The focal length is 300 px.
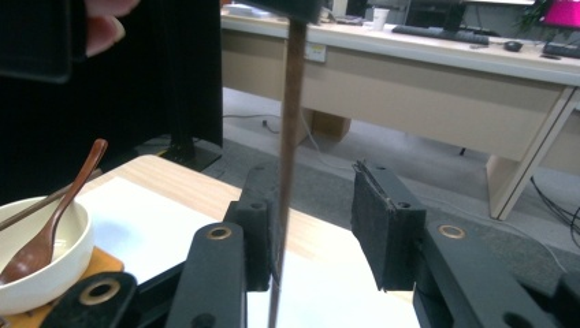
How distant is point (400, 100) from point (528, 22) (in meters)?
3.336

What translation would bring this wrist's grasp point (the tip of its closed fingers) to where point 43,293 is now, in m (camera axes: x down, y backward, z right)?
(0.108, -0.150, -0.228)

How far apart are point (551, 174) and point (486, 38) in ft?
3.485

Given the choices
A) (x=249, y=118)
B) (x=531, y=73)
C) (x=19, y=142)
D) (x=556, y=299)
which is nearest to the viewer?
(x=556, y=299)

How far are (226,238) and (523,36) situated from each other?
15.722 ft

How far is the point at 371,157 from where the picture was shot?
190.7 cm

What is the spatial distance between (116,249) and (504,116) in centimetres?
146.8

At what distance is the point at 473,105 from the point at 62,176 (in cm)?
177.6

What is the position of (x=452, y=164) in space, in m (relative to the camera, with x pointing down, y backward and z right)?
(0.000, -1.902, 1.042)

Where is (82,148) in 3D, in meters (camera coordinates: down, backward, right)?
(-0.071, -1.267, -0.889)

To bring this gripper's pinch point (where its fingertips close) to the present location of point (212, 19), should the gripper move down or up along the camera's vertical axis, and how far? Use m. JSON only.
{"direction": "up", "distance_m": 0.614}

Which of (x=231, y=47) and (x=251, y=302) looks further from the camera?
(x=231, y=47)

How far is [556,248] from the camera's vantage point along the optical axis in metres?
1.324

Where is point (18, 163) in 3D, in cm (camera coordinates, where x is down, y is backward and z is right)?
(-0.5, -105.2, -96.8)

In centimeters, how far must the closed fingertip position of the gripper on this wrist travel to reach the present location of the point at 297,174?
157.5

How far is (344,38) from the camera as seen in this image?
1371 millimetres

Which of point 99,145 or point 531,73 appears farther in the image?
point 531,73

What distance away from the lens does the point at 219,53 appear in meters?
1.304

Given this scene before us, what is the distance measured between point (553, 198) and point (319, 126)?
1403 millimetres

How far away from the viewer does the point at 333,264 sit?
0.381 m

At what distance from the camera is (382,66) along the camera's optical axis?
1.371m

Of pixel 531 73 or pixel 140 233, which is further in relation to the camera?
pixel 531 73

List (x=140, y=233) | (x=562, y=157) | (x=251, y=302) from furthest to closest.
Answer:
(x=562, y=157) → (x=140, y=233) → (x=251, y=302)

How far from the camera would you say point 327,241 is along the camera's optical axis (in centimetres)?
41.6

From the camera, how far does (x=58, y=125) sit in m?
1.130

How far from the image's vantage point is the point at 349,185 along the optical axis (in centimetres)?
163.5

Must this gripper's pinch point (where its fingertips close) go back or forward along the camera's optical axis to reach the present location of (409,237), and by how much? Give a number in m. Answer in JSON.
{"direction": "back", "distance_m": 0.037}
